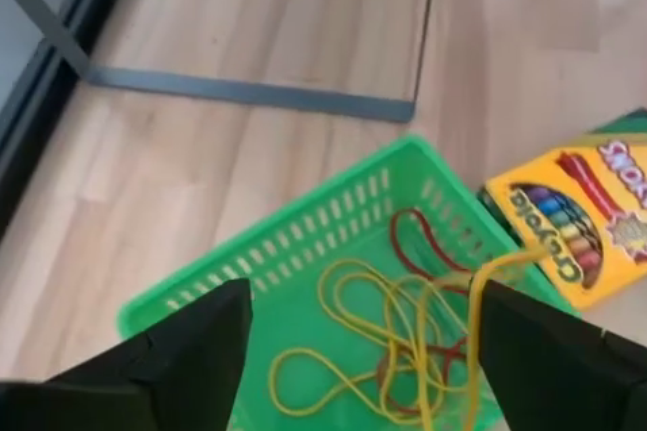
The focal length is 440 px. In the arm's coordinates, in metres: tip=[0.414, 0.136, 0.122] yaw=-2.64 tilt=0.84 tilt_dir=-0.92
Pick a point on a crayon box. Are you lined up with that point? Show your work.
Crayon box: pixel (615, 200)
Going straight down, the gripper lands at: (384, 371)
Error right in the picture ≈ 0.114 m
Error up in the picture ≈ 0.071 m
Picture right, in the arm's axes = (cos(yaw), sin(yaw)) = (cos(-2.64), sin(-2.64)) = (-0.877, -0.481)
Picture up, in the arm's axes = (-sin(yaw), cos(yaw)) = (0.481, -0.877)
Move = error right × picture right + error up × picture up = 0.114 × (-0.877, -0.481) + 0.071 × (0.481, -0.877) = (-0.066, -0.117) m
Goal = tip + move = (0.414, 0.136) + (-0.066, -0.117) = (0.348, 0.019) m
Distance to move = √((-0.066)² + (-0.117)²) = 0.134 m
Lined up (within 0.02 m)? 0.134 ≥ 0.02, so no
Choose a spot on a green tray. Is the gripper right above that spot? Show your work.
Green tray: pixel (329, 227)
Going straight down, the gripper lands at: (384, 371)
Error right in the picture ≈ -0.022 m
Error up in the picture ≈ 0.064 m
Picture right, in the arm's axes = (cos(yaw), sin(yaw)) = (cos(-2.64), sin(-2.64)) = (-0.877, -0.481)
Picture up, in the arm's axes = (-sin(yaw), cos(yaw)) = (0.481, -0.877)
Move = error right × picture right + error up × picture up = -0.022 × (-0.877, -0.481) + 0.064 × (0.481, -0.877) = (0.050, -0.046) m
Goal = tip + move = (0.414, 0.136) + (0.050, -0.046) = (0.464, 0.090) m
Distance to move = √(0.050² + (-0.046)²) = 0.068 m
Lined up (within 0.02 m)? 0.068 ≥ 0.02, so no
